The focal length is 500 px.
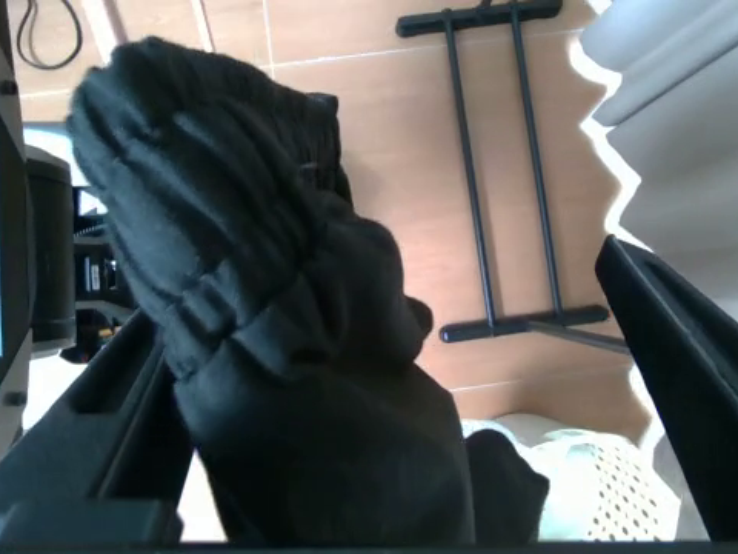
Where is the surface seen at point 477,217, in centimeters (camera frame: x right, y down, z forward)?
(27.1, -14.7, 122.6)

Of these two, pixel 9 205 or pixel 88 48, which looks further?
pixel 88 48

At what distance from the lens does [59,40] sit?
1.17m

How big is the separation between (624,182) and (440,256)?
50.2cm

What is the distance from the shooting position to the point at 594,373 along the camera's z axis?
1.24 metres

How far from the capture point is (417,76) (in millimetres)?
1235

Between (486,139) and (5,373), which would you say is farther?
(486,139)

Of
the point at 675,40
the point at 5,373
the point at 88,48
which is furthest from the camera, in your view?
the point at 88,48

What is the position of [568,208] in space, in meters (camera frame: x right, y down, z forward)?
(0.503, -0.172, 1.230)

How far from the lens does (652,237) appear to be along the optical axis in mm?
1154

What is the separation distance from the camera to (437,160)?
1.23m

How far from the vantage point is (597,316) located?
1219mm

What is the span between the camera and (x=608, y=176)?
1233 mm

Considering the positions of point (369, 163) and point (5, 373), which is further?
point (369, 163)

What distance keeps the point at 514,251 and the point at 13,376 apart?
107.0cm

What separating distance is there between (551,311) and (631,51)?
2.069ft

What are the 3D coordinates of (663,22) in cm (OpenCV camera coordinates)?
(59.4, -51.4, 96.7)

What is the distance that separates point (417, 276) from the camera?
1227 mm

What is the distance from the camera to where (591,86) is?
123.0 cm

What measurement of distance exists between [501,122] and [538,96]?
0.12 meters

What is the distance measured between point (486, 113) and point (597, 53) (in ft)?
1.02

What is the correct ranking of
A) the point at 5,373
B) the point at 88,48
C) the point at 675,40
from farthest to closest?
the point at 88,48, the point at 675,40, the point at 5,373

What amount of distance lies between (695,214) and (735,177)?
14.5cm
